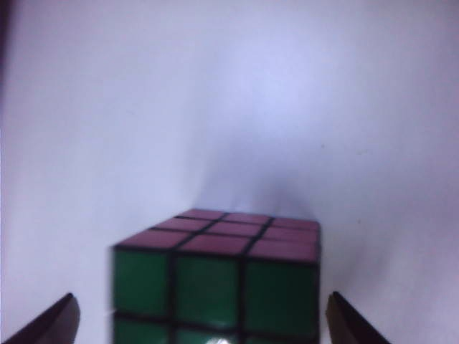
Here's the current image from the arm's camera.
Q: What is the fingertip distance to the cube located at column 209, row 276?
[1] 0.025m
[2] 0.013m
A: 2
